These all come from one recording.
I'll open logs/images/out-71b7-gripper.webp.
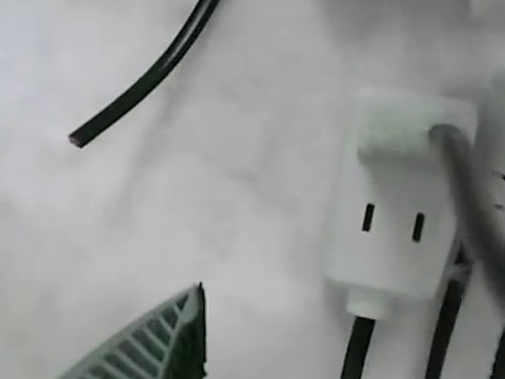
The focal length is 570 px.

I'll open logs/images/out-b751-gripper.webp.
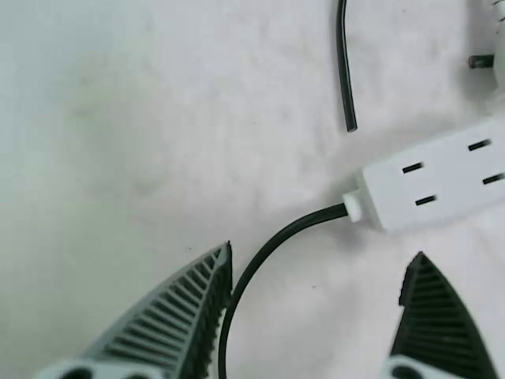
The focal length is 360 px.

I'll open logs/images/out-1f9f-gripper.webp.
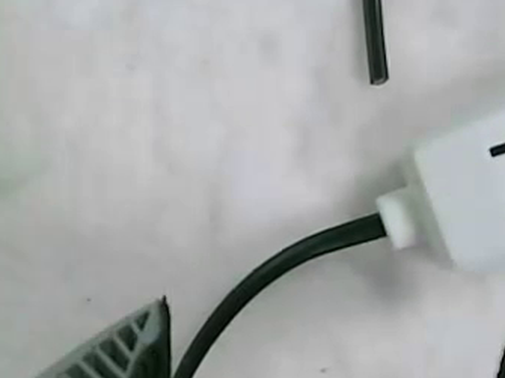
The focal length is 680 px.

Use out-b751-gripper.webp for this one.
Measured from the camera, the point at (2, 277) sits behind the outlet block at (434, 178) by 2 in.
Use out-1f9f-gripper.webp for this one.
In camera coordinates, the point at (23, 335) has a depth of 6 in.
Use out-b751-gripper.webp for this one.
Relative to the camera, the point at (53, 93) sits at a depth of 7 in.
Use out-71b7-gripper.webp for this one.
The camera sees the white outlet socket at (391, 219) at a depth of 6 in.
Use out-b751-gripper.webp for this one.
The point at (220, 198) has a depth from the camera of 6 in.
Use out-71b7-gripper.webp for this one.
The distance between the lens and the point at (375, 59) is 6 in.
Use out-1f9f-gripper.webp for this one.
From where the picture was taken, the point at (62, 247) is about 6 in away.
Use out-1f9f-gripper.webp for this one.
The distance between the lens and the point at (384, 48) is 6 in.
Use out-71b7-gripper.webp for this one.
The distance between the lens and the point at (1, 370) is 7 in.
